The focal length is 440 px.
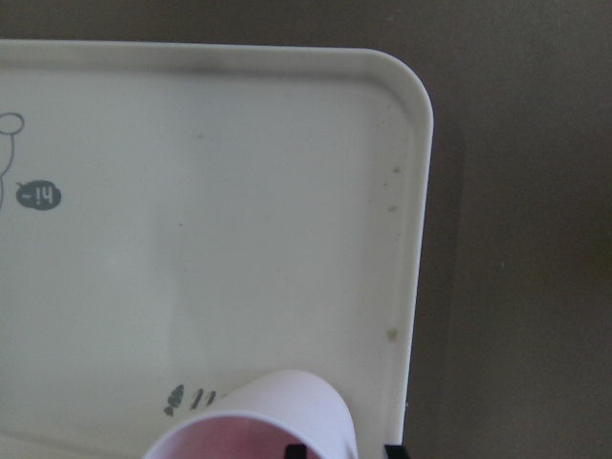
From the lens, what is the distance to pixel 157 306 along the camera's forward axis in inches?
8.99

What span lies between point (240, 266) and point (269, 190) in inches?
1.59

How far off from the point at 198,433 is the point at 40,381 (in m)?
0.10

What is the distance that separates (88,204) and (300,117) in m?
0.12

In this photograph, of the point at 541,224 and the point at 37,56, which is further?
the point at 37,56

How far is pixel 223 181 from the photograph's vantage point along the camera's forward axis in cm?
22.4

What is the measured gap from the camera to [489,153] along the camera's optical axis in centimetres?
20.3

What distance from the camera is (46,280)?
24.0 cm

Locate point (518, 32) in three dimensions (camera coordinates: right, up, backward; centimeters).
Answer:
(9.7, 9.0, -20.2)

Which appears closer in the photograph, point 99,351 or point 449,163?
point 449,163

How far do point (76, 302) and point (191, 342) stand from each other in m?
0.07

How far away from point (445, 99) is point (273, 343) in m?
0.14

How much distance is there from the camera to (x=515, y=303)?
0.20 m

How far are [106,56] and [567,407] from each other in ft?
0.92

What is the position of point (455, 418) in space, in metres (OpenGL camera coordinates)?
(0.068, -0.087, -0.202)

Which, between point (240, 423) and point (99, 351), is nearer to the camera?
point (240, 423)

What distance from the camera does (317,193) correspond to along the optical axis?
215mm

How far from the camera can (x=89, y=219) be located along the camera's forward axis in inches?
9.31

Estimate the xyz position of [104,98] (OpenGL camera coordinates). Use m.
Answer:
(-0.108, 0.069, -0.236)

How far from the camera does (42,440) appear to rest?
0.24 m

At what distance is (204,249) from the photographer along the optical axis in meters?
0.23
